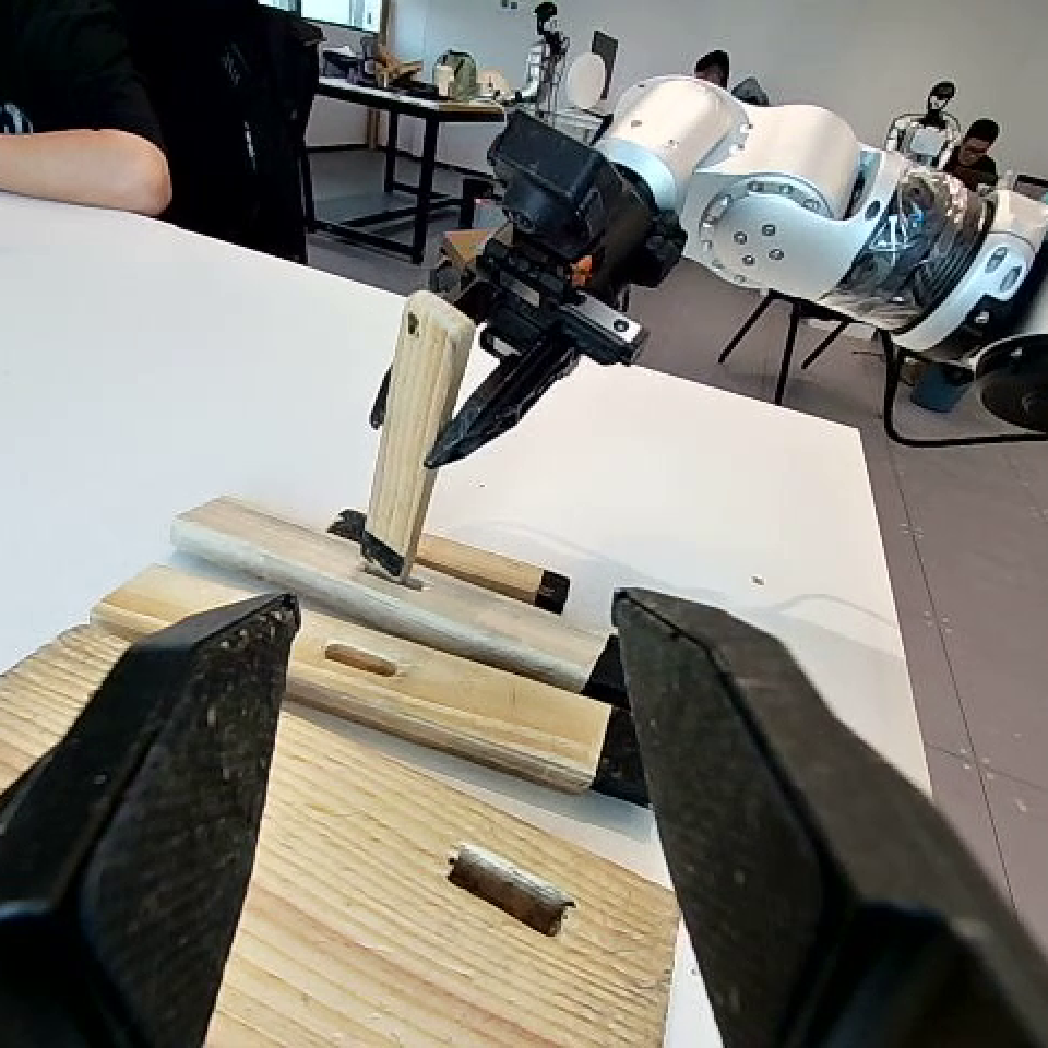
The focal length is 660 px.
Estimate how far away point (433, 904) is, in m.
0.197
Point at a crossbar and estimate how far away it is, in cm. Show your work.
Location: (418, 426)
Edges: (374, 570), (445, 300)
Apparent span = √((445 - 374)² + (570 - 300)²) = 279 px
True span ≈ 11.9 cm
Distance from the camera = focal length · true span / apparent span = 660 · 11.9 / 279 = 28.2 cm
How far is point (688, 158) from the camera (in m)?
0.276
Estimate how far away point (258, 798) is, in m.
0.085
